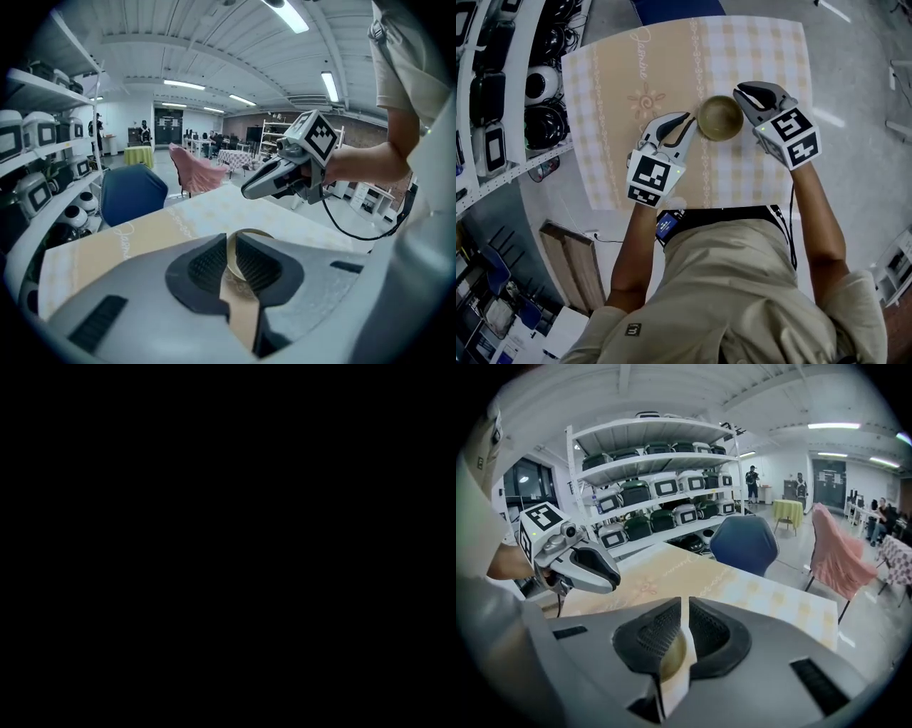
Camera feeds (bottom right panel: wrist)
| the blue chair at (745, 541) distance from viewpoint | 26.1 in |
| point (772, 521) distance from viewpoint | 98.9 in |
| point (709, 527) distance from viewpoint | 67.0 in |
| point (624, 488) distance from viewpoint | 35.0 in |
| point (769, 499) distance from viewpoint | 145.3 in |
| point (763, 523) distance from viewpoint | 23.6 in |
